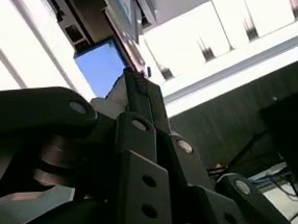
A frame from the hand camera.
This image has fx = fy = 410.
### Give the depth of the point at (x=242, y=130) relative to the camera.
about 141.3 cm

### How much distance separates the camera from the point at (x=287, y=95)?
about 135.3 cm

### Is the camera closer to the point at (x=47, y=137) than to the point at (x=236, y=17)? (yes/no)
yes

